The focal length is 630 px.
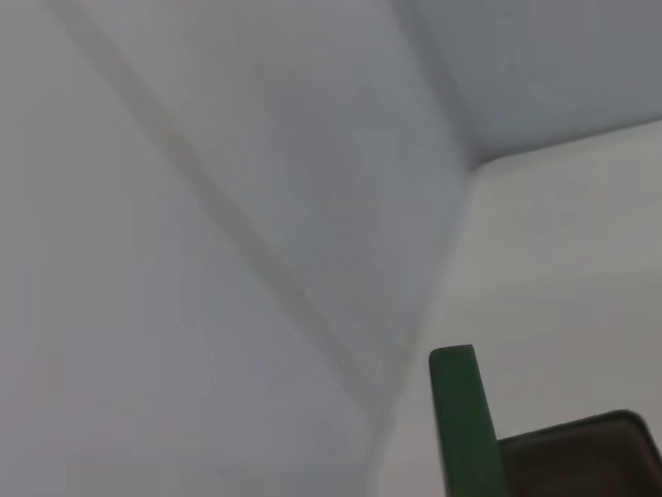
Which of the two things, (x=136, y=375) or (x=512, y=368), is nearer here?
(x=136, y=375)

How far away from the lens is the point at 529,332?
47.4 centimetres

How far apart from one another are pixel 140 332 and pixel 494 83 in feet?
1.462

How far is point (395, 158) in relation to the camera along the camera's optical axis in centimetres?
58.4

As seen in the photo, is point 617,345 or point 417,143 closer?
point 617,345

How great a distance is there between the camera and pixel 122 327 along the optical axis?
1.053 feet

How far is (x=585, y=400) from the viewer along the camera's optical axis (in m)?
0.407

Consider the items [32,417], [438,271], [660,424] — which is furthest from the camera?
[438,271]

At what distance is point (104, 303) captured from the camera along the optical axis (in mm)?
316

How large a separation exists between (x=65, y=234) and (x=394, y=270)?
30.6 cm

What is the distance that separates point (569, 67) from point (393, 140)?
0.577 feet

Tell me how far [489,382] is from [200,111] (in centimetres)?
27.4

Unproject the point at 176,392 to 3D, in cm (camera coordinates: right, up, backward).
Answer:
(-7.9, -7.6, -34.1)

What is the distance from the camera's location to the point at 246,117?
0.413 meters

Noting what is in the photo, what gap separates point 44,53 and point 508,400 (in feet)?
1.153

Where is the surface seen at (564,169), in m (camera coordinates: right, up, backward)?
(0.237, 0.081, -0.626)

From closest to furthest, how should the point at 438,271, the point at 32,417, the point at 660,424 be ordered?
the point at 32,417
the point at 660,424
the point at 438,271

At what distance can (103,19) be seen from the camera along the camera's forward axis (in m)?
0.335

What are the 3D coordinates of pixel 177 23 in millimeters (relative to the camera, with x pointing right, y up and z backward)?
(-86, 134, -373)

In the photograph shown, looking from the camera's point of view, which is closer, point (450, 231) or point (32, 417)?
point (32, 417)

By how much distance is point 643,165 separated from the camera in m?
0.572

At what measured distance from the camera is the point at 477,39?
0.598 meters

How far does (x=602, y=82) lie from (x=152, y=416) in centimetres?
49.8
